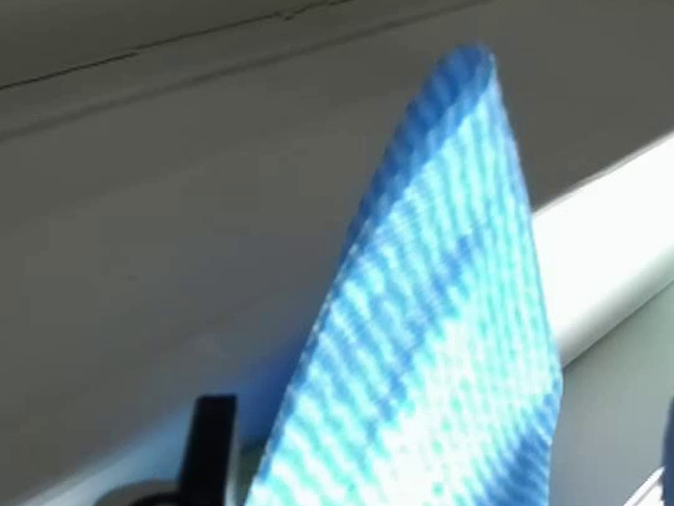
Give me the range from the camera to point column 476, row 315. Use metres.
The camera is 0.236 m from point column 476, row 315.
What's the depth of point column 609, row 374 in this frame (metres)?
Close to 0.396 m.
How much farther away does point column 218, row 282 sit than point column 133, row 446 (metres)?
Roughly 0.071 m farther from the camera.
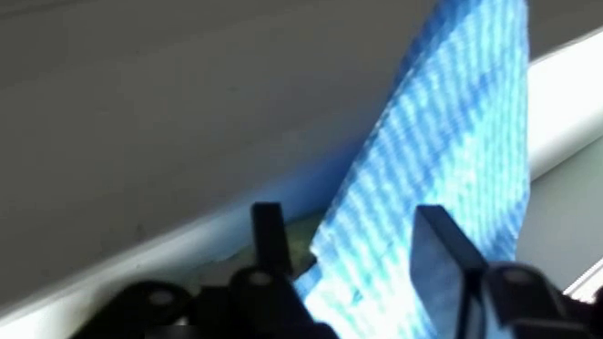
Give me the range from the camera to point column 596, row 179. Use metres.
The camera is 0.421 m from point column 596, row 179.
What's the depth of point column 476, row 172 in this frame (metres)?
Close to 0.250 m.
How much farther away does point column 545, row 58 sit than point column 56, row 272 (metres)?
Roughly 0.140 m farther from the camera.
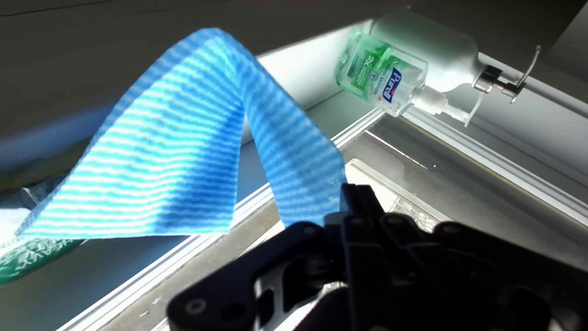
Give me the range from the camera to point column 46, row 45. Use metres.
The camera is 0.279 m from point column 46, row 45.
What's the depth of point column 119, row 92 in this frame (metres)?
Close to 0.230 m.
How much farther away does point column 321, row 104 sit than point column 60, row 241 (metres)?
Roughly 0.246 m farther from the camera.
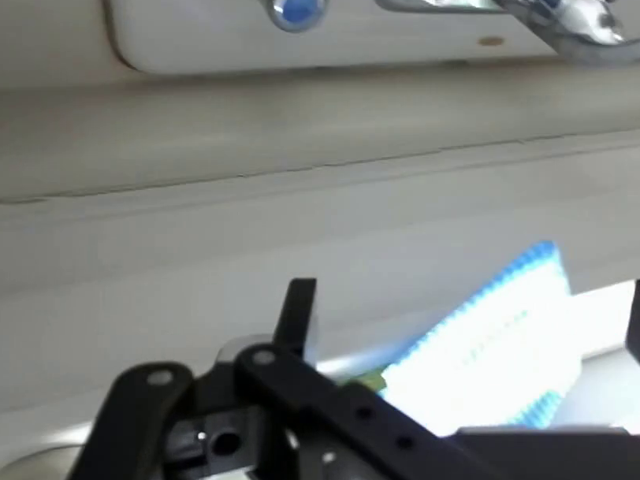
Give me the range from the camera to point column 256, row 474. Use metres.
The camera is 0.115 m from point column 256, row 474.
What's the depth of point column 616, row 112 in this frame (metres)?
Close to 0.527 m.
